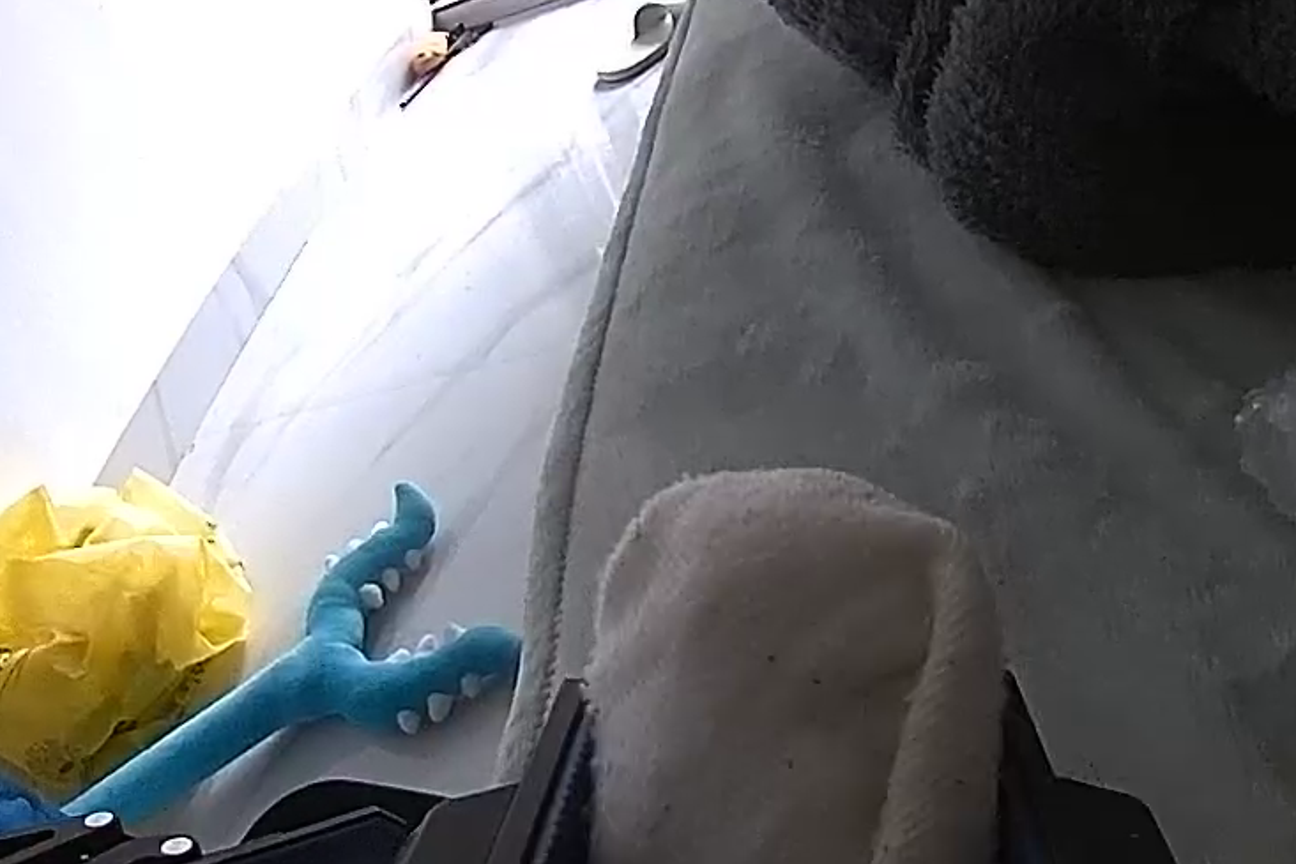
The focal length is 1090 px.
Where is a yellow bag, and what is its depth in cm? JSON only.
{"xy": [92, 626], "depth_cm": 83.5}
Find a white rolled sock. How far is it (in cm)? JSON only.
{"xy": [791, 803], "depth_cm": 9.0}
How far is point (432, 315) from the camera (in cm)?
129.8
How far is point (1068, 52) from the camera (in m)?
0.25
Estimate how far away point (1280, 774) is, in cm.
17.7
